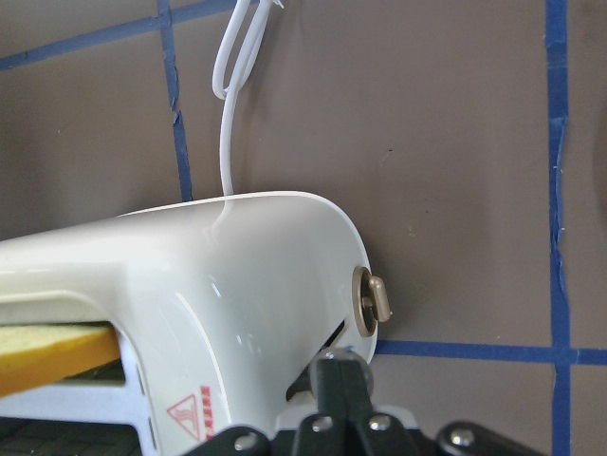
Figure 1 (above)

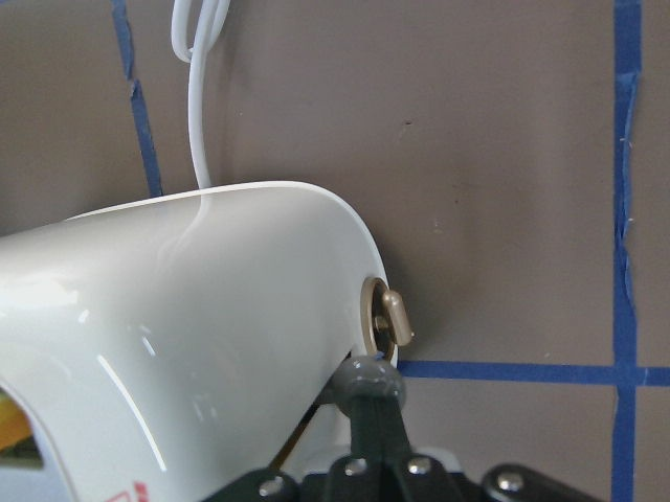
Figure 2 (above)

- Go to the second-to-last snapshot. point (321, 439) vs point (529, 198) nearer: point (321, 439)
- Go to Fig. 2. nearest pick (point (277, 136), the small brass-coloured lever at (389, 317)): the small brass-coloured lever at (389, 317)
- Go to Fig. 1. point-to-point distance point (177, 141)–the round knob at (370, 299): 18 cm
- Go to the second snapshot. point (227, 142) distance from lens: 27 cm
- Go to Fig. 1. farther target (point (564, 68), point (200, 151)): point (200, 151)
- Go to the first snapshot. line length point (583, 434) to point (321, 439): 24 cm
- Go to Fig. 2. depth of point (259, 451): 13 cm
